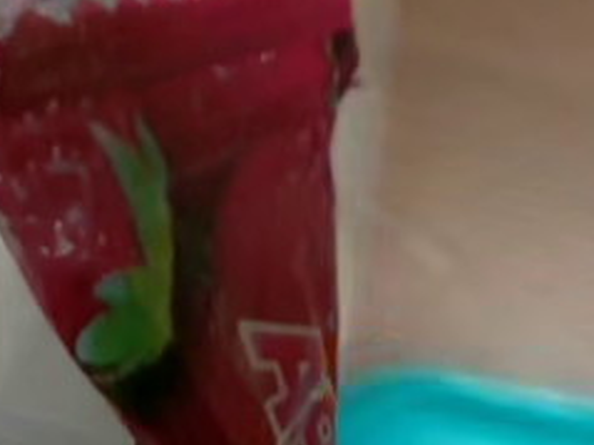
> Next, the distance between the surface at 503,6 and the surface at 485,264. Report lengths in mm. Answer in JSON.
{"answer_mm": 100}
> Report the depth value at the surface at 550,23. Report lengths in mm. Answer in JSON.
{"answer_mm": 308}
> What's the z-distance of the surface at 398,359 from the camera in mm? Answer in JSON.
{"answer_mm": 286}
